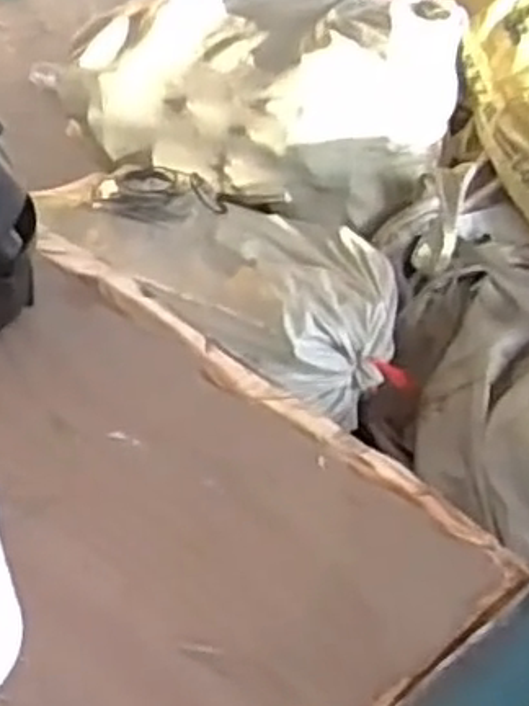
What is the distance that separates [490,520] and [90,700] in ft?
3.330

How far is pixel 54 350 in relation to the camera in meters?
0.671

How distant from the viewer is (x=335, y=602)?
52.7 centimetres

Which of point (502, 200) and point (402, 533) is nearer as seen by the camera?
point (402, 533)

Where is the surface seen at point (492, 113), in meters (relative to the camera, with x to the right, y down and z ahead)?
(0.362, -0.383, 1.656)

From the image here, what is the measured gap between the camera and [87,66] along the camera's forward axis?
6.121 ft

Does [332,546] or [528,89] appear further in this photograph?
[528,89]

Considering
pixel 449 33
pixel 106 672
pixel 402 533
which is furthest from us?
pixel 449 33

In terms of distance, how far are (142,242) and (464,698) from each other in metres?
1.246

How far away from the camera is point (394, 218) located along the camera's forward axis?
1654mm

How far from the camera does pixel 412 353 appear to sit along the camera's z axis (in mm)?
1600

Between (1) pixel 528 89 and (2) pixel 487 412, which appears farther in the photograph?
(1) pixel 528 89

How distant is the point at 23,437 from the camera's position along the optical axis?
0.619 metres

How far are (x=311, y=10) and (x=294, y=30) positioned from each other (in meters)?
0.050

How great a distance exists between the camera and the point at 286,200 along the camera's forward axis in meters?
1.709

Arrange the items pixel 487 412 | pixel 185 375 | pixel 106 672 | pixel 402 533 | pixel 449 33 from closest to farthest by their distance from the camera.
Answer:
pixel 106 672, pixel 402 533, pixel 185 375, pixel 487 412, pixel 449 33

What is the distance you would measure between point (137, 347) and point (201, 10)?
4.355 ft

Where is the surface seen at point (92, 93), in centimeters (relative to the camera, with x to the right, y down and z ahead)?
(-32.3, -48.7, 187.2)

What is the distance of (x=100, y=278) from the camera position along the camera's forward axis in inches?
29.24

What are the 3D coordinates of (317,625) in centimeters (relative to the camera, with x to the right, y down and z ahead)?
(2.6, 13.7, 51.7)

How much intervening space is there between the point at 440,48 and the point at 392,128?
139 mm

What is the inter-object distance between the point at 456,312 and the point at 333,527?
109.2 cm

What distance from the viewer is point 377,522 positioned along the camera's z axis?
564 millimetres
